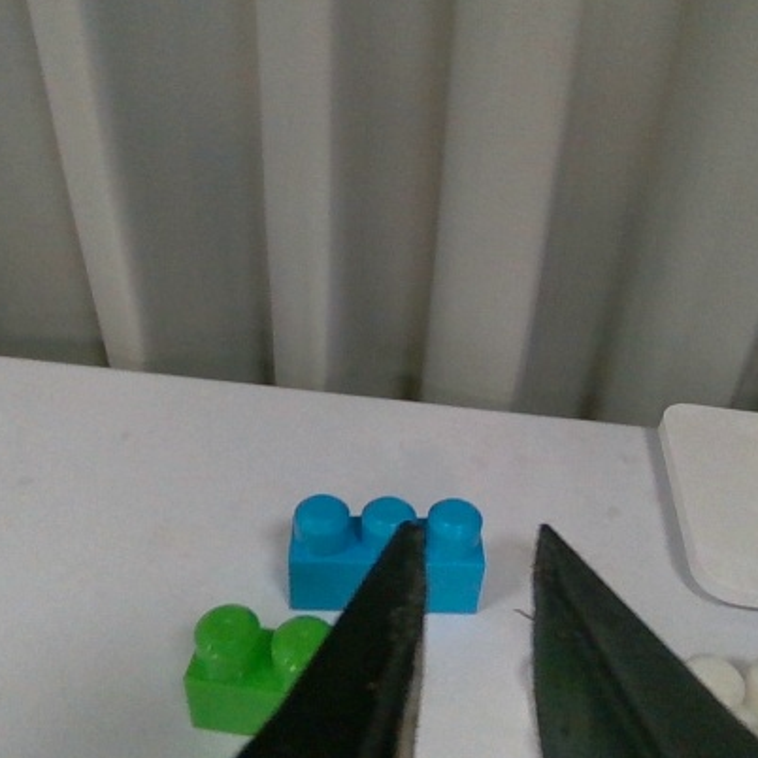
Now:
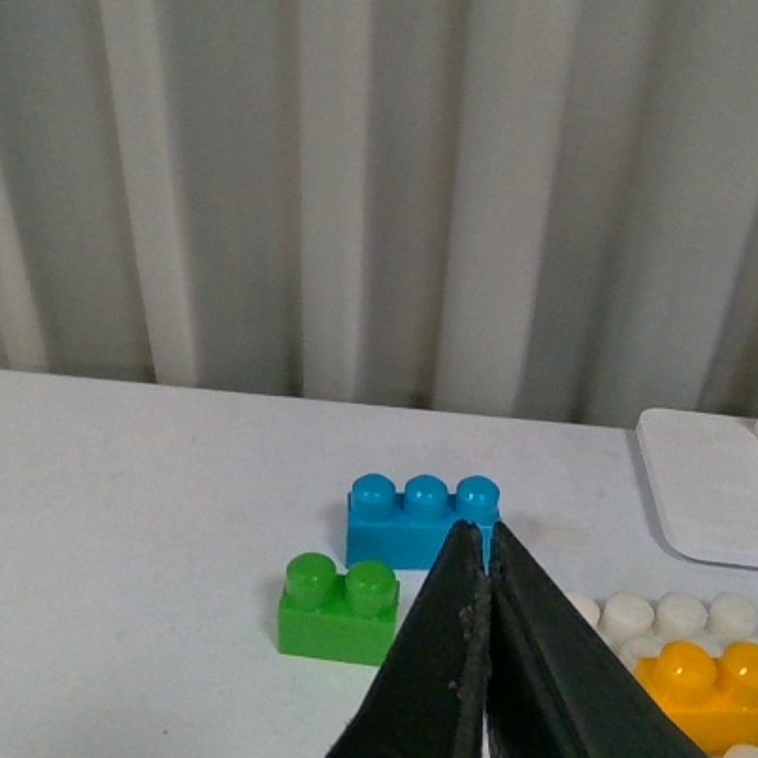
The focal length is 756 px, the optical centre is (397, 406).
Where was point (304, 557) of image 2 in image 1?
[221, 611]
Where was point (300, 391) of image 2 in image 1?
[270, 371]
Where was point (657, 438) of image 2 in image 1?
[684, 442]
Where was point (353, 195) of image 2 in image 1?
[318, 141]
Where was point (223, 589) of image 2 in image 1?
[133, 634]
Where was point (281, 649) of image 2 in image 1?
[195, 722]
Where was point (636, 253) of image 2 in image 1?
[665, 216]
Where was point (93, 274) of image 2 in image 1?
[23, 236]
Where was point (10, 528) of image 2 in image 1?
out of view
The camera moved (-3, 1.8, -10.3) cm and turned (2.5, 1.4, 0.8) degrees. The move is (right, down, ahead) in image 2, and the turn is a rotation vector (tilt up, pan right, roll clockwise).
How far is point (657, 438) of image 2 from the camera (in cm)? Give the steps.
Match in image 1: (684, 442)
Lens distortion: small
Without the rotation = (684, 442) rotated by (-2.5, -1.4, -0.8) degrees = (665, 471)
Shift in y = 471 - 438 = 33 px
Pixels from centre = 471 - 406 = 65 px
Depth = (focal length × move down - pixels from centre × move ahead) / shift = (756 × 1.8 - 65 × (-10.3)) / 33 = (1360.8 - (-669.5)) / 33 = 2030.3 / 33 = 61.5 cm
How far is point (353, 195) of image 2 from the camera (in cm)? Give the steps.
Match in image 1: (318, 141)
Lens distortion: small
Without the rotation = (318, 141) rotated by (-2.5, -1.4, -0.8) degrees = (297, 178)
Shift in x = 297 - 353 = -56 px
Pixels from centre = 297 - 397 = -100 px
Depth = (focal length × move right - pixels from centre × move ahead) / shift = (756 × (-3) - (-100) × (-10.3)) / (-56) = (-2268 - 1030) / (-56) = -3298 / (-56) = 58.9 cm
